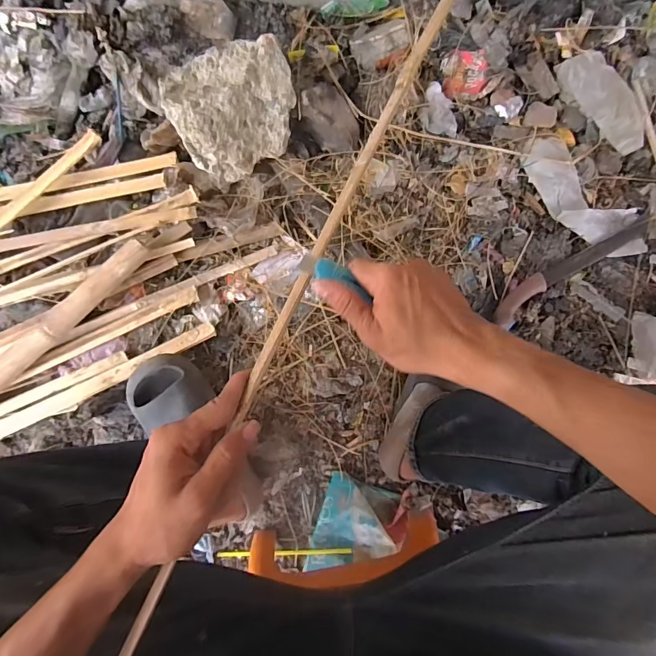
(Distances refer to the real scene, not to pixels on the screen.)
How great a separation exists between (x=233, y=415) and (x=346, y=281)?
14.0 cm

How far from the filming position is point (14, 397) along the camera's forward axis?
731 mm

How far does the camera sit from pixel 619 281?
2.521 feet

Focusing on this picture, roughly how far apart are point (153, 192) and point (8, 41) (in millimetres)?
344

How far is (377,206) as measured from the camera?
0.78m

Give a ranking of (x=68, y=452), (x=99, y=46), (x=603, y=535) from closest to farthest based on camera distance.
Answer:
(x=603, y=535)
(x=68, y=452)
(x=99, y=46)

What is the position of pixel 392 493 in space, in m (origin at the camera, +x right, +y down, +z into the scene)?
(0.119, 0.294, 0.768)

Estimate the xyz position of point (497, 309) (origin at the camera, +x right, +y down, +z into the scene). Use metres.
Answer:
(0.317, -0.035, 0.750)

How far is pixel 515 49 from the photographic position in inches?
29.53

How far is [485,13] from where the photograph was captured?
72.0 centimetres

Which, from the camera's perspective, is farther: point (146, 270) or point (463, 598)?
point (146, 270)

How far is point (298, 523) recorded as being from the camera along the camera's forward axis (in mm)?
770

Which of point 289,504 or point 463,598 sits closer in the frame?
point 463,598

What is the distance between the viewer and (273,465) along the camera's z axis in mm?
776

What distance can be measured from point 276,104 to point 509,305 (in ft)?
1.80

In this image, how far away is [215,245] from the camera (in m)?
0.75

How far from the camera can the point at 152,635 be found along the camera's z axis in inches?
15.45

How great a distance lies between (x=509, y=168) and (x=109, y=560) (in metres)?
0.85

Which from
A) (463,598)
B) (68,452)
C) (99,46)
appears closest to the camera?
(463,598)

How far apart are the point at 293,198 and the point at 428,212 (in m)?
0.27

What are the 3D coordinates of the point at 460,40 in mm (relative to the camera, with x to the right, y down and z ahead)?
(258, -558, 740)

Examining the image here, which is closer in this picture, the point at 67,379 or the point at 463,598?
the point at 463,598

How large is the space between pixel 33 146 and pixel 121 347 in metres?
0.41
